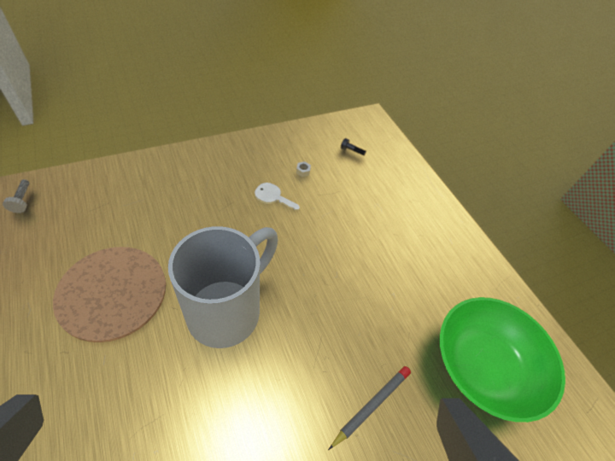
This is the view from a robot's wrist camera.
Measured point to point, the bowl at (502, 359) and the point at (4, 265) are 471 mm apart.
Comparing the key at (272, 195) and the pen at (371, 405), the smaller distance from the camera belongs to the pen.
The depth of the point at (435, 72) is 2043 mm.
